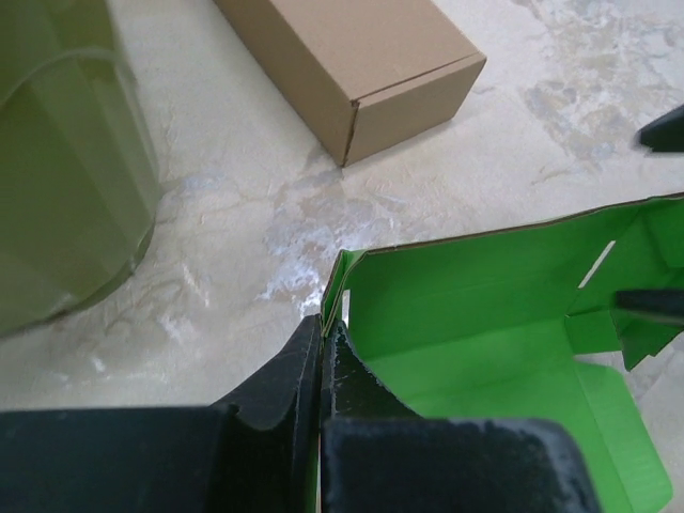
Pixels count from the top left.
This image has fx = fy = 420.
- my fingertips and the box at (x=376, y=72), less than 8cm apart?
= No
